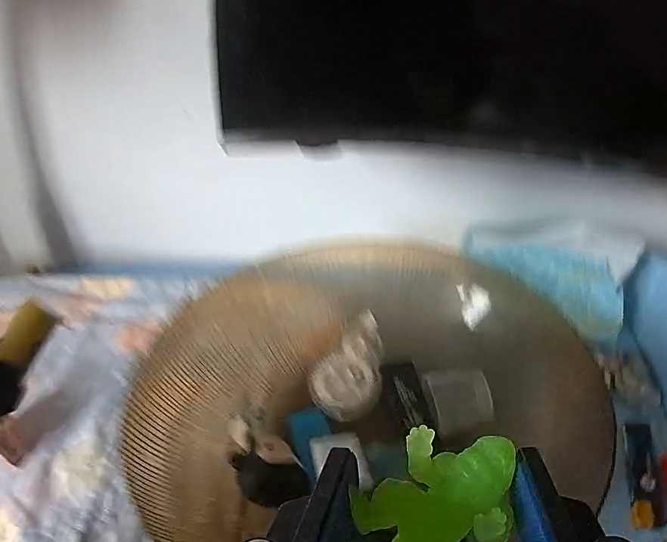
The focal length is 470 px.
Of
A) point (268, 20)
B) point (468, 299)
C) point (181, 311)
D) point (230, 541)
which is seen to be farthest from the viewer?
point (468, 299)

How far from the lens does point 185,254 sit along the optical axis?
0.467 m

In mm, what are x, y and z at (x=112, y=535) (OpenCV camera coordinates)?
(-149, 156, 237)

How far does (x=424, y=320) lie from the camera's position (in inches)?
13.17

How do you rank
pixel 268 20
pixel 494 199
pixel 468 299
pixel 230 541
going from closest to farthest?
pixel 230 541
pixel 268 20
pixel 468 299
pixel 494 199

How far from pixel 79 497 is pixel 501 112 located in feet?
1.184

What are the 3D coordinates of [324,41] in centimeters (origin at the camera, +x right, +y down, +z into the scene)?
(-1.0, -12.6, 23.6)

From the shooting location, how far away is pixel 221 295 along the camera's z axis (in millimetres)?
311

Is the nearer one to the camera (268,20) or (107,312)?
(268,20)

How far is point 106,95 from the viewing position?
14.87 inches

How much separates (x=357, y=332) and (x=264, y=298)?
0.233ft

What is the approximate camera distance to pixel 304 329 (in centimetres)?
34.3

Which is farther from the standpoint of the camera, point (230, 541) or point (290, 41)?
point (290, 41)

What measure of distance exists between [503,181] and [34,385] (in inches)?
17.51

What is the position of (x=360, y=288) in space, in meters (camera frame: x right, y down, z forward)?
(0.020, 0.013, 0.346)

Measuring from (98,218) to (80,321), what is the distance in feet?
0.376

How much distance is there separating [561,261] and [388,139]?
165 mm

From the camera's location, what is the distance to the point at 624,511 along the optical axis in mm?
218

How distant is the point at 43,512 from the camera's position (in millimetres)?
248

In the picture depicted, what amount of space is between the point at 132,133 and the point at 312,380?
0.285 metres

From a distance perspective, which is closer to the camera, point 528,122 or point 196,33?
point 528,122

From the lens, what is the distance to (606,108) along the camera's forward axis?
22.6cm

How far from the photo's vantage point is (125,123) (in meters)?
0.393
